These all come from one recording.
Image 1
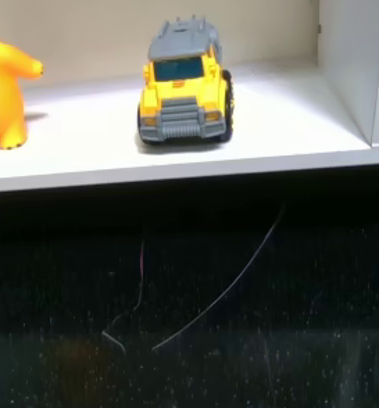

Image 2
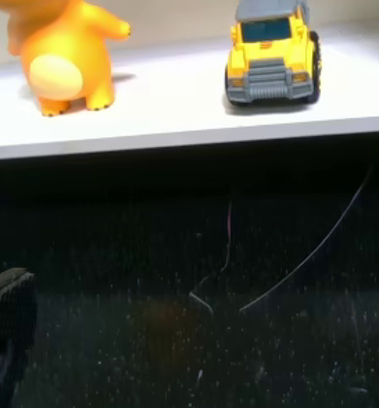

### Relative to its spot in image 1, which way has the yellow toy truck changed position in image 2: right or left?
right

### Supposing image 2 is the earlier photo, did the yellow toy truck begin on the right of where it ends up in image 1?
yes

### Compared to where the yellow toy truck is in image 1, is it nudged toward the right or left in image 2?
right

